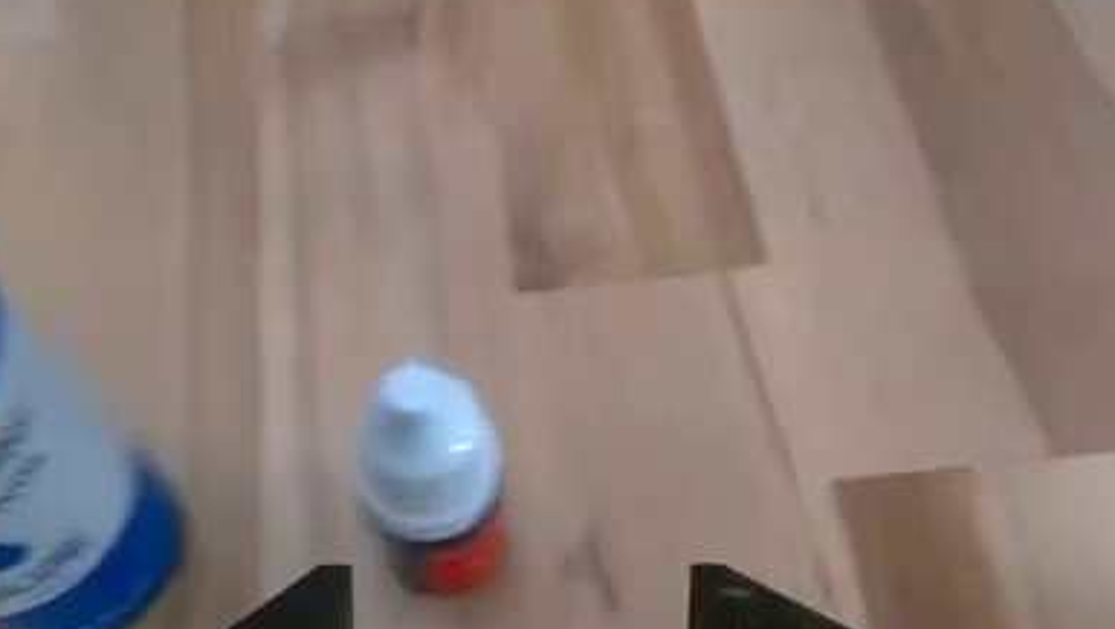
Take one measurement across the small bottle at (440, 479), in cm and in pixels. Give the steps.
Physical size: about 1.7 cm
Opposite edges: (360, 482), (498, 477)
Size in pixels = sqrt((498 - 360)^2 + (482 - 477)^2) = 138 px
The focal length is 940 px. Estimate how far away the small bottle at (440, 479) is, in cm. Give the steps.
Distance from the camera = focal length * physical size / size in pixels = 940 * 1.7 / 138 = 11.6 cm
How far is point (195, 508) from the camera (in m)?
0.149
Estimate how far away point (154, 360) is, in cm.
16.0
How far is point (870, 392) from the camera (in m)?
0.149
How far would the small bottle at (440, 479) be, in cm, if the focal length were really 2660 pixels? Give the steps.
Distance from the camera = focal length * physical size / size in pixels = 2660 * 1.7 / 138 = 32.8 cm
